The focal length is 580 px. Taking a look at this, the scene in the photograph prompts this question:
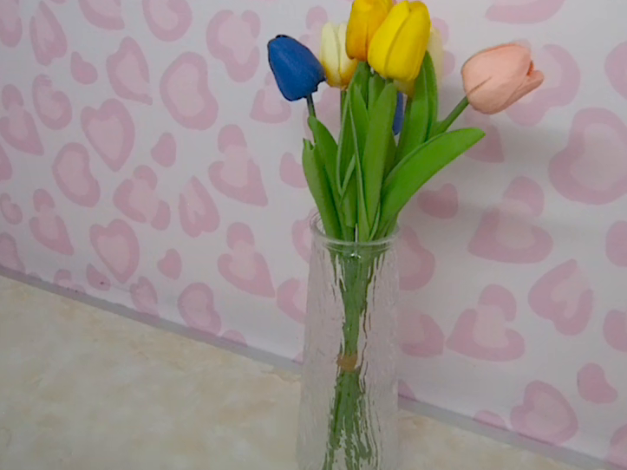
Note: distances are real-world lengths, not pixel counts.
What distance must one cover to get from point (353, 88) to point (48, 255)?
53.3cm

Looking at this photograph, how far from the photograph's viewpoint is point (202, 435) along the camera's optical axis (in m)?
0.530

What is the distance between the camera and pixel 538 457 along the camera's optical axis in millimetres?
498

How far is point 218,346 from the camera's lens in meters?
0.644

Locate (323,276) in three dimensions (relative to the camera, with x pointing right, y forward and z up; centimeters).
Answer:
(0.9, 42.3, -2.6)

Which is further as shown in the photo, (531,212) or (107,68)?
(107,68)

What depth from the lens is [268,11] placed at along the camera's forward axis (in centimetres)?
52.4

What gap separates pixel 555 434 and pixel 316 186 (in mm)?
324

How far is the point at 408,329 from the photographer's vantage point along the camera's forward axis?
56.6 centimetres

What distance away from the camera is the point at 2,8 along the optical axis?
66.8cm

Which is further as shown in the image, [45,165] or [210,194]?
[45,165]

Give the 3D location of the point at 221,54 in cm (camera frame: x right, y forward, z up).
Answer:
(-8.6, 56.1, 16.5)

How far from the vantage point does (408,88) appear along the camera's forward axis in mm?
376

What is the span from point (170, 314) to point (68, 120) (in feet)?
0.774

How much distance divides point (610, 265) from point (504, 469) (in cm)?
18.1

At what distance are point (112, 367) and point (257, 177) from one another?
22.5cm

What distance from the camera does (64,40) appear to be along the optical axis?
64.5 cm

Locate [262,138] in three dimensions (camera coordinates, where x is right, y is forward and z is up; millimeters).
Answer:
(-48, 572, 90)

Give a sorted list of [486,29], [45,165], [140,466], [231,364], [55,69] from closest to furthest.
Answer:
[486,29]
[140,466]
[231,364]
[55,69]
[45,165]

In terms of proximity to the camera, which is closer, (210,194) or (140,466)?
(140,466)

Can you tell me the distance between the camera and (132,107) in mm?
632

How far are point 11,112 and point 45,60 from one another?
0.295 feet

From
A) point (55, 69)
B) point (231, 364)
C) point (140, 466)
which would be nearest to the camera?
point (140, 466)
